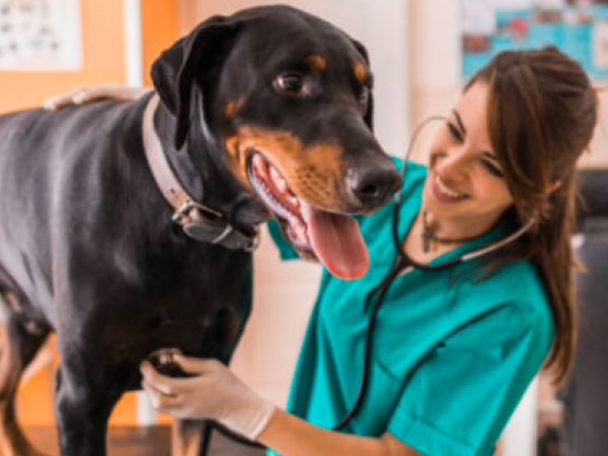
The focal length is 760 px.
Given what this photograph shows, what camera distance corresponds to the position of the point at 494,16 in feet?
13.3

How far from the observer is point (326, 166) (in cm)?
64

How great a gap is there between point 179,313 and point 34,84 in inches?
25.8

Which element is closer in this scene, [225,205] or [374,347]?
[225,205]

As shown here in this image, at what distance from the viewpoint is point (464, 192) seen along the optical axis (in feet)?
3.56

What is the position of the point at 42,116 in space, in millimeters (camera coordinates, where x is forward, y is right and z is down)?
(977, -335, -143)

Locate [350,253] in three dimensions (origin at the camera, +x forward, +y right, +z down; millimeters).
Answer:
(690, 42, 23)

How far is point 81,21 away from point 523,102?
66 centimetres

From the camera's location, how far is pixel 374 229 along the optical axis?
126cm

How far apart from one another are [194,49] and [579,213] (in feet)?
10.3

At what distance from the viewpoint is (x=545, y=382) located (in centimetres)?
264

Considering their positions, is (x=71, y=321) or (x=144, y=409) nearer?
(x=71, y=321)

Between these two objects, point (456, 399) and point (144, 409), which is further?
point (144, 409)

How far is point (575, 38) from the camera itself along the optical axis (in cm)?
413

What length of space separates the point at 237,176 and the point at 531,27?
3746mm

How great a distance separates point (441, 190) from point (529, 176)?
121mm

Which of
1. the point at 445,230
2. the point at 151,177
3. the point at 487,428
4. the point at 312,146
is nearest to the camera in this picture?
the point at 312,146

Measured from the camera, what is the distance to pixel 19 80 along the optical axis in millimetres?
1253

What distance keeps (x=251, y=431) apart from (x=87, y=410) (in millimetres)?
215

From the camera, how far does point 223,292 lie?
0.85 metres

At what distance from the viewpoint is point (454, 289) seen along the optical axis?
3.67 ft

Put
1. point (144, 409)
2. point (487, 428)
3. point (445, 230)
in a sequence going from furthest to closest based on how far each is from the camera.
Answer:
point (144, 409)
point (445, 230)
point (487, 428)

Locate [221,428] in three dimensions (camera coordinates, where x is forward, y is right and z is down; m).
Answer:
(1.15, -0.13, 0.31)
